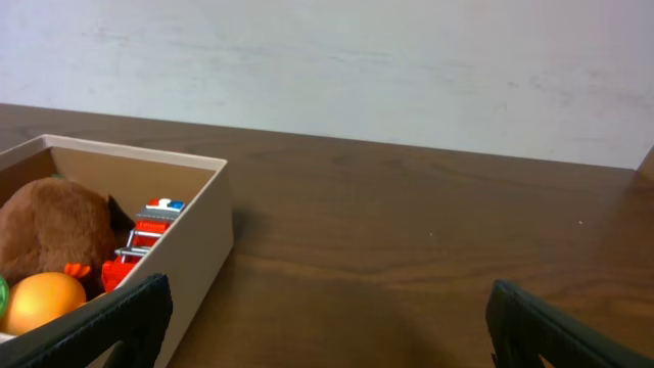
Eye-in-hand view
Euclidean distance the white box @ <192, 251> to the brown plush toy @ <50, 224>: 10.4 cm
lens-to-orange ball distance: 21.2 cm
